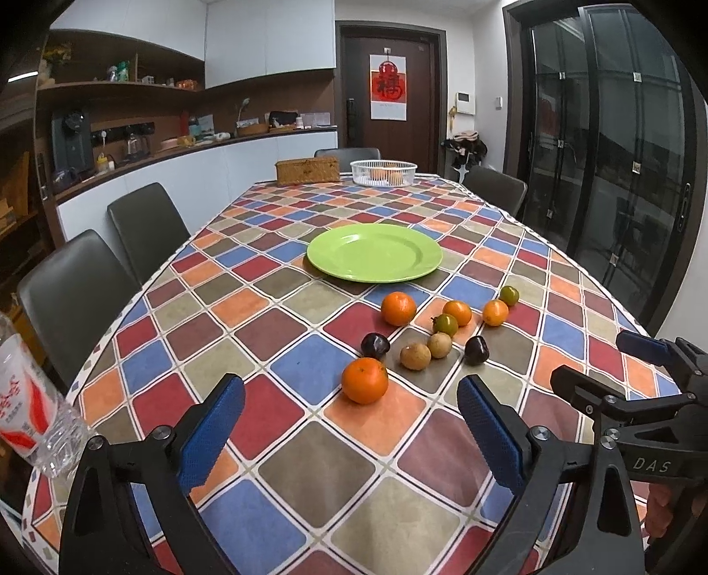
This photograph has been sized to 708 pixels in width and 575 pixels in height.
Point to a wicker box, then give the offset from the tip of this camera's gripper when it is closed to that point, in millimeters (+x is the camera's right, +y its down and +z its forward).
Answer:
(306, 171), offset (-173, -544, 850)

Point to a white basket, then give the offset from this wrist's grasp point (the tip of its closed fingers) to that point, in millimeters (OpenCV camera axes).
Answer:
[383,171], offset (114, -484, 739)

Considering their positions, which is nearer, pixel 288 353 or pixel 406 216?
pixel 288 353

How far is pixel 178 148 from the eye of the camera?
1.364 meters

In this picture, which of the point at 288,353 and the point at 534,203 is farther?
the point at 534,203

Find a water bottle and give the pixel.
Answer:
(31, 412)

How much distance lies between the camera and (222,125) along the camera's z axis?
1.797 m

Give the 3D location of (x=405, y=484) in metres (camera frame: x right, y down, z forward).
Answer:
(0.040, 0.134, 0.163)

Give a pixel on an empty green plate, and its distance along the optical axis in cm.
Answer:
(374,252), 45.3 cm

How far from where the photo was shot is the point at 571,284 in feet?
1.254

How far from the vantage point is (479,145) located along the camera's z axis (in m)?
1.823

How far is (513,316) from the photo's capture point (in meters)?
0.315

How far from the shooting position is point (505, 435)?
0.069 metres

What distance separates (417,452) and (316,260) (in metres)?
0.302

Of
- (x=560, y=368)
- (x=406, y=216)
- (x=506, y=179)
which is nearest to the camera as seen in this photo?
(x=560, y=368)

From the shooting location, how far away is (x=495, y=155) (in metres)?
1.731

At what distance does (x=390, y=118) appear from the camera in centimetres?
207.1

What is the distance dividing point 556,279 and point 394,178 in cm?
66.7

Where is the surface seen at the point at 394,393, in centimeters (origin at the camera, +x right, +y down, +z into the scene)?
(3.9, 8.4, 23.3)

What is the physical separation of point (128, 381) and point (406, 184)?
1.006 m

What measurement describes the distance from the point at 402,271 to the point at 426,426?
239 millimetres
